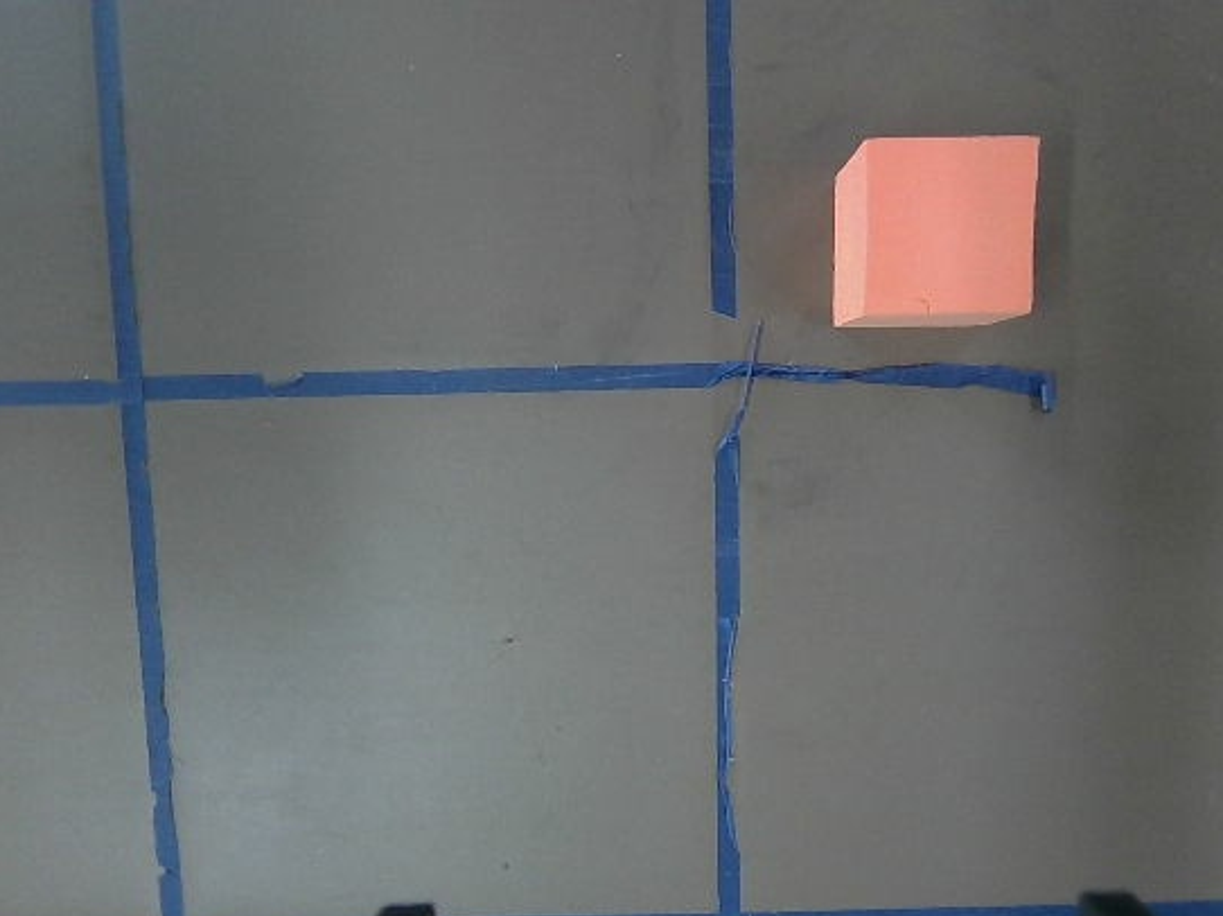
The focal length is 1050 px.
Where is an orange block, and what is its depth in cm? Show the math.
Position in the image: (930, 213)
Endpoints: (836, 231), (1032, 231)
Size in pixels = 1032 - 836 = 196 px
Real size ≈ 7.3 cm
Depth = focal length * real size / size in pixels = 1050 * 7.3 / 196 = 39.1 cm
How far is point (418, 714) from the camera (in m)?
0.451
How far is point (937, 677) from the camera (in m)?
0.449
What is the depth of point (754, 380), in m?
0.432
